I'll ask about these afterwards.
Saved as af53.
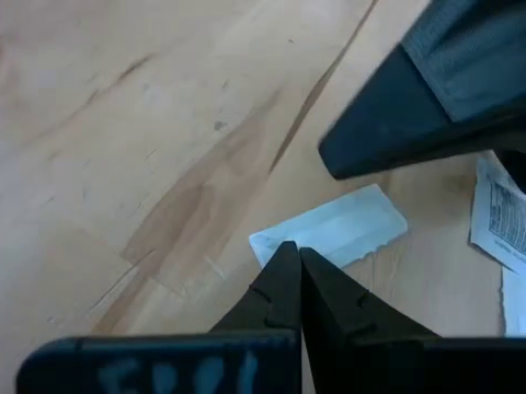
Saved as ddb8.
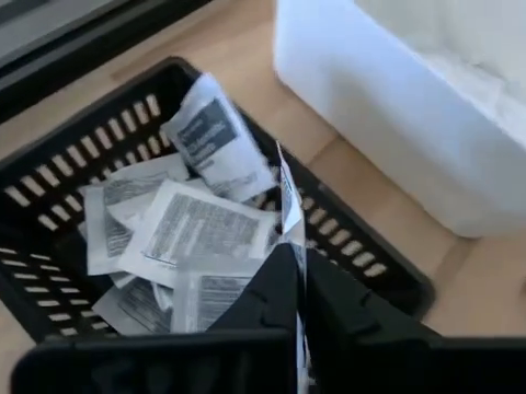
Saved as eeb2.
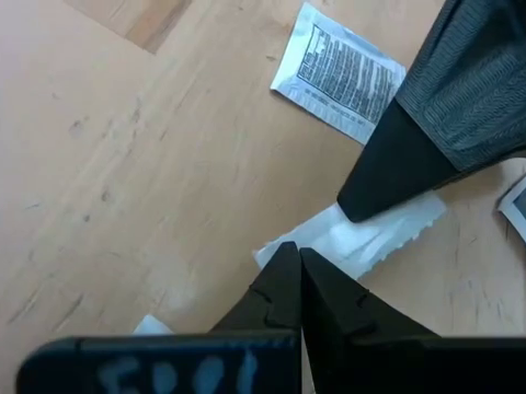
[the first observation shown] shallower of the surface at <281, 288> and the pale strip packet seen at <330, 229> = The surface at <281, 288>.
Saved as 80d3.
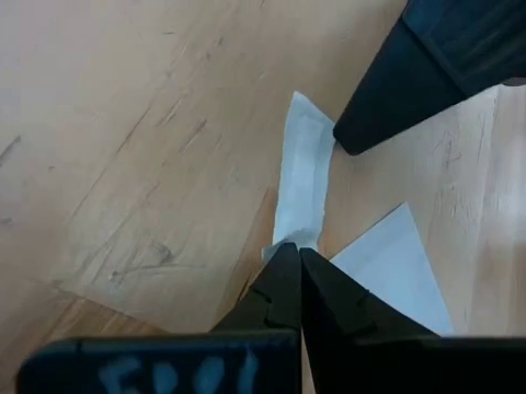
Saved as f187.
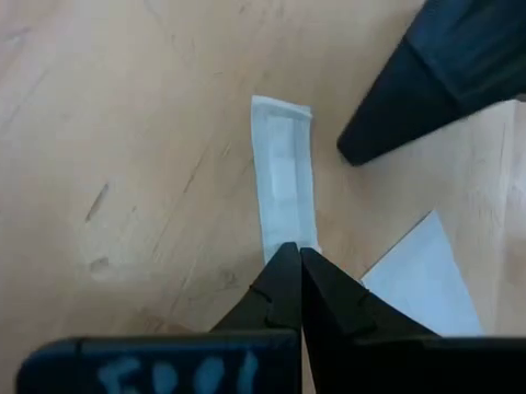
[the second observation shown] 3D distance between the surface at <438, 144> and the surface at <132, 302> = 159 millimetres.
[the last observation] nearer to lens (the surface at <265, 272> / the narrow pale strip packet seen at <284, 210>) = The surface at <265, 272>.
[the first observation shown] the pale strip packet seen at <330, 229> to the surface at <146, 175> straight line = 61 millimetres.
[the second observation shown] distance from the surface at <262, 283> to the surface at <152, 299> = 97 millimetres.
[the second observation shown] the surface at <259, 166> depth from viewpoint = 156 millimetres.
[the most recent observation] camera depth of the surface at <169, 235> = 98 millimetres.
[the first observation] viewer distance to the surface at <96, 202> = 94 millimetres.
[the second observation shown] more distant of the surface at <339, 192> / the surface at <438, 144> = The surface at <339, 192>.
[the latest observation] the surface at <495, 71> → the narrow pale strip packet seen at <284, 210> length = 69 millimetres.
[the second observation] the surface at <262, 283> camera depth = 79 millimetres.
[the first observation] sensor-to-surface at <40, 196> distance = 89 millimetres.
